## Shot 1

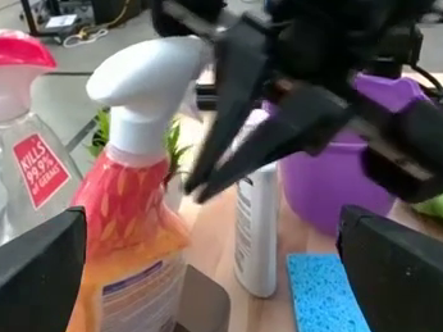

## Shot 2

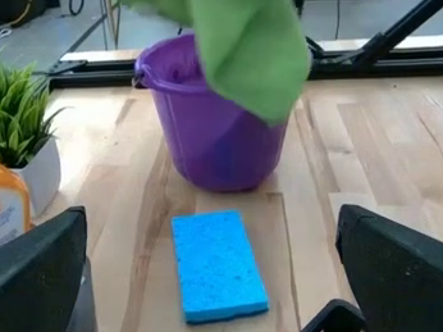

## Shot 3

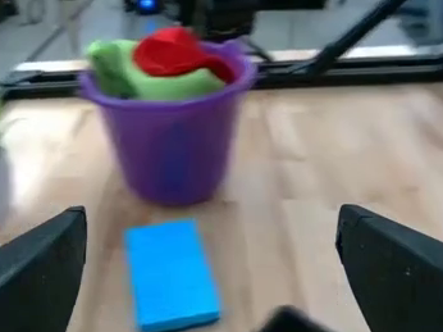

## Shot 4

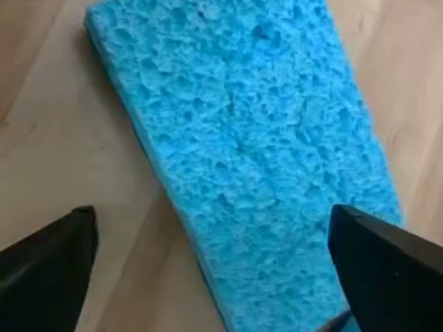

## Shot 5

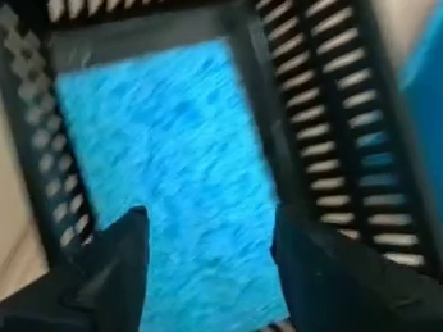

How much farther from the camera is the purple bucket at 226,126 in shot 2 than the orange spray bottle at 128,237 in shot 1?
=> 0.141 m.
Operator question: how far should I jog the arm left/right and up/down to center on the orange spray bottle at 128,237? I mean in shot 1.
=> Left by 0.036 m / down by 0.063 m.
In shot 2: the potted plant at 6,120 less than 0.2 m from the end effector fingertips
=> No.
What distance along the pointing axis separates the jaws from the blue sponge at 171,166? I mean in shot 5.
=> Approx. 0.033 m.
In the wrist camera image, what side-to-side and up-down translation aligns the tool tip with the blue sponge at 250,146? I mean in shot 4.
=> Right by 0.008 m / up by 0.022 m.
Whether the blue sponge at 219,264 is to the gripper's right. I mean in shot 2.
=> Yes.
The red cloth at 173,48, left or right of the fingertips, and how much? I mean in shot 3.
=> Left by 0.014 m.
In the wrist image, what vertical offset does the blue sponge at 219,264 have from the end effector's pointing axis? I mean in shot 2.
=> Down by 0.143 m.
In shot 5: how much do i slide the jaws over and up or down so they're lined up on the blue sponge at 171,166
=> Left by 0.012 m / up by 0.002 m.
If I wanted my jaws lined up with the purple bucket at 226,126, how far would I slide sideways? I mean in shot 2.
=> Right by 0.032 m.
